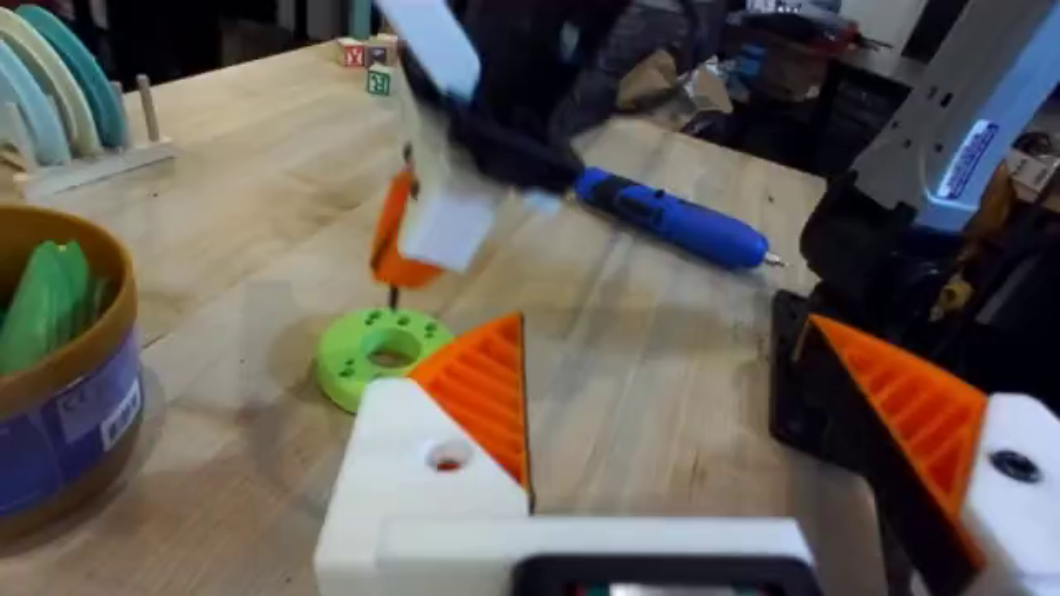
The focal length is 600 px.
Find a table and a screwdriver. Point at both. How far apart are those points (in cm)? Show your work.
Table: at (663, 350), depth: about 47.0 cm
Screwdriver: at (671, 217), depth: about 59.7 cm
Gap across the image: about 12.7 cm
Depth gap = 59.7 - 47.0 = 12.7 cm
Total distance = sqrt(gap across the image^2 + depth gap^2) = sqrt(12.7^2 + 12.7^2) = 18.0 cm
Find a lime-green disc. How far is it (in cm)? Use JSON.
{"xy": [383, 355], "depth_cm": 40.1}
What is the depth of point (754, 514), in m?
0.36
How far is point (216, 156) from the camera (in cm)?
57.5
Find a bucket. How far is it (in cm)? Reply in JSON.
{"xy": [58, 389], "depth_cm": 22.9}
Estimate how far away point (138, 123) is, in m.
0.58
